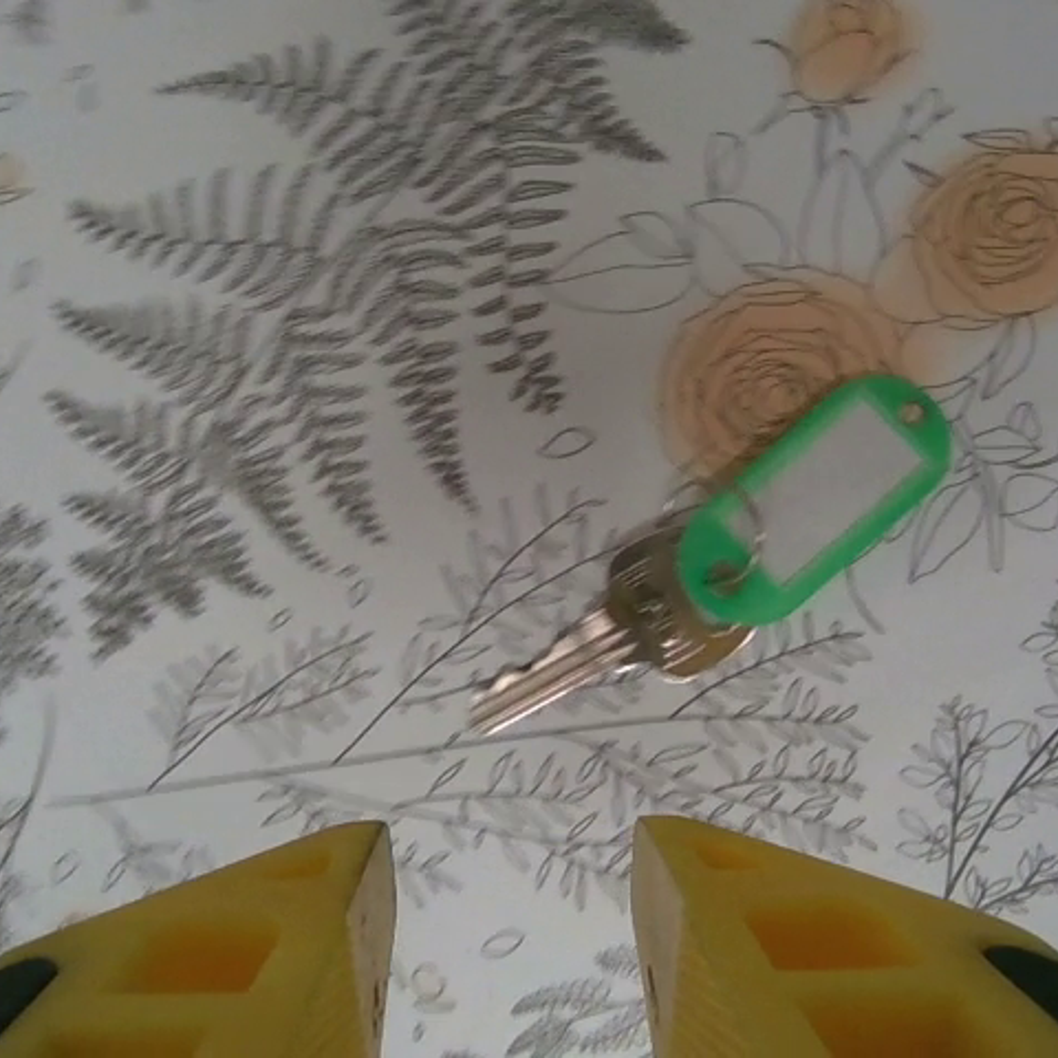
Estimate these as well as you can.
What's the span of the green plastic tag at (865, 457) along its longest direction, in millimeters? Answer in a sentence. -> The estimate for the length of the green plastic tag at (865, 457) is 49 mm.
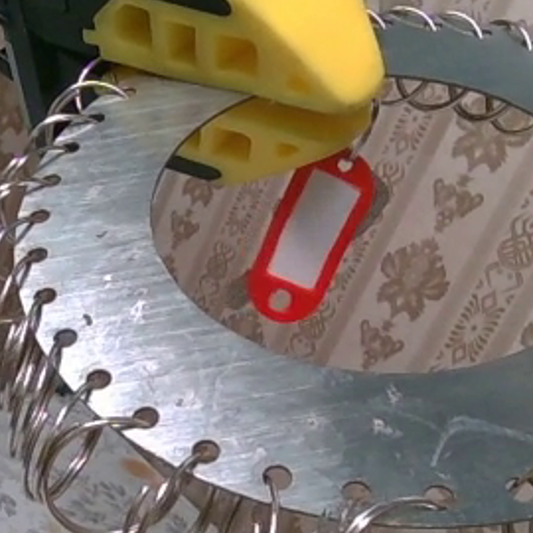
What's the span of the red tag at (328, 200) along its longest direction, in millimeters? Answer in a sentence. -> The estimate for the length of the red tag at (328, 200) is 45 mm.
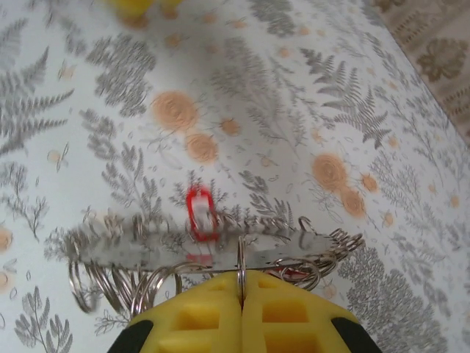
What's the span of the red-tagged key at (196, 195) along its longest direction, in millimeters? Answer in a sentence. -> The estimate for the length of the red-tagged key at (196, 195) is 46 mm.
